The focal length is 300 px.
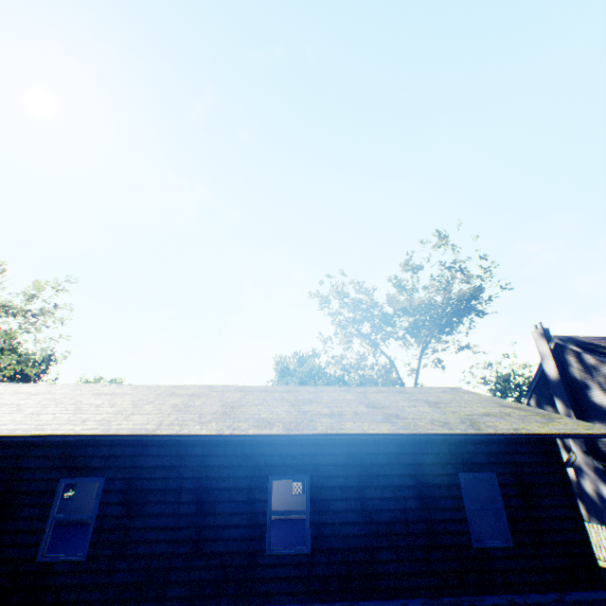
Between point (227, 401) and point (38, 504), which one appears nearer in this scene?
point (38, 504)

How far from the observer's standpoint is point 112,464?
754 cm

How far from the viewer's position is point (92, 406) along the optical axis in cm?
909

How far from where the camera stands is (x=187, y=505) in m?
7.30

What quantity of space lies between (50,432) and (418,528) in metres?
8.85

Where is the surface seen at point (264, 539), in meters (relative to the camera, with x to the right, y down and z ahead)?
(-0.90, 5.56, 7.13)

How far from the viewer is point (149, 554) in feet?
22.5

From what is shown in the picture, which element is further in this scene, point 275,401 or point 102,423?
point 275,401

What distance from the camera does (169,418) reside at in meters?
8.01

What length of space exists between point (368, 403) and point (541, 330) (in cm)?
1953

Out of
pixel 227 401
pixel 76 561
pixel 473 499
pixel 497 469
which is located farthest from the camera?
pixel 473 499

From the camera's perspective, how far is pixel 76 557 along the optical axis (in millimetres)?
6730

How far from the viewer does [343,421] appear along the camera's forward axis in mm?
7977

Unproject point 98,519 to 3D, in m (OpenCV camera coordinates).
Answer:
(-4.75, 5.03, 7.05)

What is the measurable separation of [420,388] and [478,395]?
7.47ft

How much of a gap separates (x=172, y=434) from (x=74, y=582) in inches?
147

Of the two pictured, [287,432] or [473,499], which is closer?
[287,432]

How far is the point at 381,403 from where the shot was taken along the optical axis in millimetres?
10297

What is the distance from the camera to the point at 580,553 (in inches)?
295

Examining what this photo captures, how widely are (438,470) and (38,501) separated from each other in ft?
32.4

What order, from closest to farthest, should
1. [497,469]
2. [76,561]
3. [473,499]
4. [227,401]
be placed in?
[76,561] < [497,469] < [227,401] < [473,499]

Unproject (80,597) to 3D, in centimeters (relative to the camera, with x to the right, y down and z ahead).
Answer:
(-473, 627, 646)

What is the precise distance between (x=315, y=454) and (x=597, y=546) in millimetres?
13999
